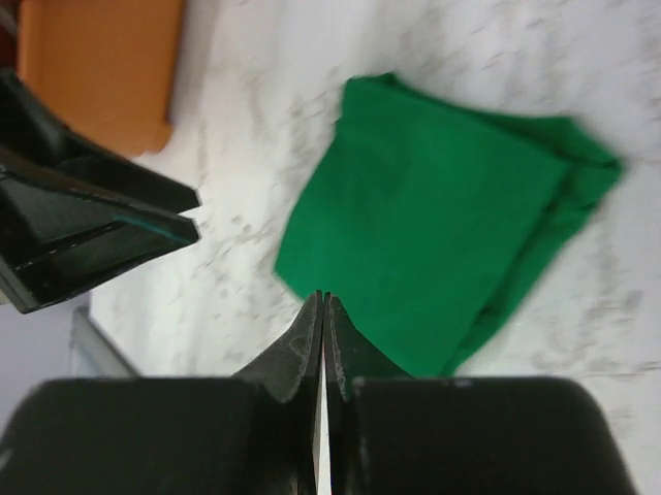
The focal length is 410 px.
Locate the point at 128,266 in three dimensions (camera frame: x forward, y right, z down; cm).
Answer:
(21.0, -10.4, 0.9)

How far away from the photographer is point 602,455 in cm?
3.0

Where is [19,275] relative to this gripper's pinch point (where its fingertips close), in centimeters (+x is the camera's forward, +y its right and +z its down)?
(3.0, -13.6, -0.8)

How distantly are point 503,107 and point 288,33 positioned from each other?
22.1 cm

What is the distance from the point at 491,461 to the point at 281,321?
0.398m

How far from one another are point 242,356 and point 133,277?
25.8 cm

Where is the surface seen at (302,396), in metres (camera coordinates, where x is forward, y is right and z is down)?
(0.066, -0.004, 0.024)

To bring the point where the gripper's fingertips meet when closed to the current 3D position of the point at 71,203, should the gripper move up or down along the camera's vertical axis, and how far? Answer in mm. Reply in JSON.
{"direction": "up", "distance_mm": 42}

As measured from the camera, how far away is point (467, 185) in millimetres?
265

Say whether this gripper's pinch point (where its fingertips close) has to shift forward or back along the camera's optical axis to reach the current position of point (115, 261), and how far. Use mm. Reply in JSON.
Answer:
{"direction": "forward", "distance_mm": 58}

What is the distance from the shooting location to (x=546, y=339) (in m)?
0.264

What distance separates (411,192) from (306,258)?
107 millimetres

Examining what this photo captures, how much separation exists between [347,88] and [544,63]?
5.49 inches

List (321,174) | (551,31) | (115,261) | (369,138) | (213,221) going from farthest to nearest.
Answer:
(213,221), (321,174), (369,138), (551,31), (115,261)

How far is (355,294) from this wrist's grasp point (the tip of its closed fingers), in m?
0.175

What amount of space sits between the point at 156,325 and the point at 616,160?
565 millimetres

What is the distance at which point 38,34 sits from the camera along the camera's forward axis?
0.359 meters

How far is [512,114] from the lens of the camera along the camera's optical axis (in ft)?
0.871

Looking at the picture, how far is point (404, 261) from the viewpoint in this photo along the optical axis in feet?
0.973

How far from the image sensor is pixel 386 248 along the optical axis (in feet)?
0.999

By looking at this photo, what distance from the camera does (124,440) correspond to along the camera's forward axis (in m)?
0.031

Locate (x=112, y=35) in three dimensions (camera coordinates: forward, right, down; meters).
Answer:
(0.407, -0.221, -0.217)

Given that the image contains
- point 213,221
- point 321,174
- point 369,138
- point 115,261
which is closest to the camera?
point 115,261

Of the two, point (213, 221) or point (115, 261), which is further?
point (213, 221)

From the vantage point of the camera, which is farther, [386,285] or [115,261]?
[386,285]

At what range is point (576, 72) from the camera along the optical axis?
9.55 inches

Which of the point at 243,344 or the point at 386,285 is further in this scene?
the point at 243,344
